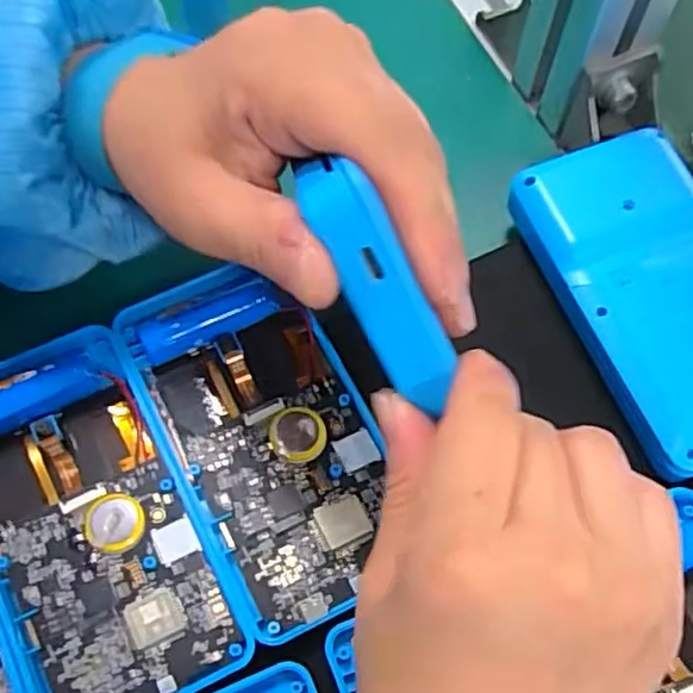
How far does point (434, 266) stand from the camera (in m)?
0.176

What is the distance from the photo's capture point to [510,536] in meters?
0.142

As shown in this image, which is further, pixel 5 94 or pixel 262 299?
pixel 262 299

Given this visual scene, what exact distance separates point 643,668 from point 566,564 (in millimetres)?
35

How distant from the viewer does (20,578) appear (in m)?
0.238

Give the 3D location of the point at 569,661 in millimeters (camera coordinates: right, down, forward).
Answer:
(46, 65, 141)

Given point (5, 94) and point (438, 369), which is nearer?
point (438, 369)

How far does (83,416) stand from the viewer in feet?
0.877

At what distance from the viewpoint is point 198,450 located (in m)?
0.258

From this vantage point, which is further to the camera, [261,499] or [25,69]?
[261,499]

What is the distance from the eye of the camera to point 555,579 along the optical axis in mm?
137

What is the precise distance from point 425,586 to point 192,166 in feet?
0.404

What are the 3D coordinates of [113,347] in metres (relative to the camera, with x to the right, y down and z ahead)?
(-0.086, 0.001, 0.274)

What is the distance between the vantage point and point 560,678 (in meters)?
0.142

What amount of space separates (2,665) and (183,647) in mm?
58

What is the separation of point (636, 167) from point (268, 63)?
0.178 meters

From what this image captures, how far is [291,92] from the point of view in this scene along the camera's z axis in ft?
0.588

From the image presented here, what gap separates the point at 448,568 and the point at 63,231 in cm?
15.8

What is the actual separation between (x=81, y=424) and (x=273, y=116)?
14.1 centimetres

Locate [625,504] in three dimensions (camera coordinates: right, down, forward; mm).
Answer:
(66, 37, 165)

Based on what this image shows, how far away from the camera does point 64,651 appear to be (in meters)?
0.226

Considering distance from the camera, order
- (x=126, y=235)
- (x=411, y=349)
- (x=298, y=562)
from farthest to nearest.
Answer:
1. (x=126, y=235)
2. (x=298, y=562)
3. (x=411, y=349)

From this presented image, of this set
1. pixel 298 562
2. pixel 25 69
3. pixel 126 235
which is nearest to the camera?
pixel 25 69
